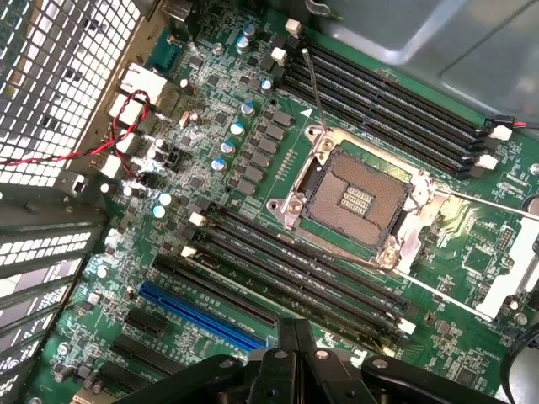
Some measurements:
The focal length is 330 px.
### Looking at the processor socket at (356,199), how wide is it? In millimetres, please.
58 millimetres

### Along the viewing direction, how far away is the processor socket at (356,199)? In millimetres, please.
222 millimetres

